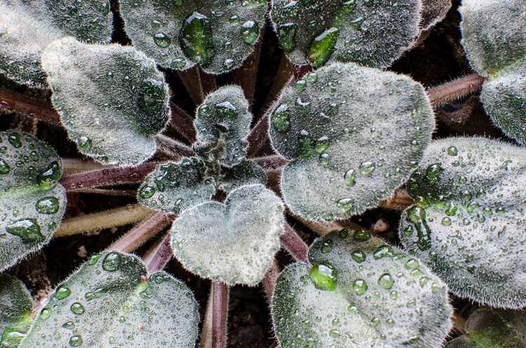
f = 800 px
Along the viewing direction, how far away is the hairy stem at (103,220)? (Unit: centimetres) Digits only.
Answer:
19.5
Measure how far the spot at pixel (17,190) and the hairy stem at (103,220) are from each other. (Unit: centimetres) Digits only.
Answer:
2.9
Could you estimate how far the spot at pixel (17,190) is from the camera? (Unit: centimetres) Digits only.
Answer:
17.1
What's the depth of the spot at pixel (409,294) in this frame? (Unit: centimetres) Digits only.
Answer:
15.9
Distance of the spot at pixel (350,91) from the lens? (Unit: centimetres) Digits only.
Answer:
15.9
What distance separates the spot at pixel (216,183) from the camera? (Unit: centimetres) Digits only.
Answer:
17.9
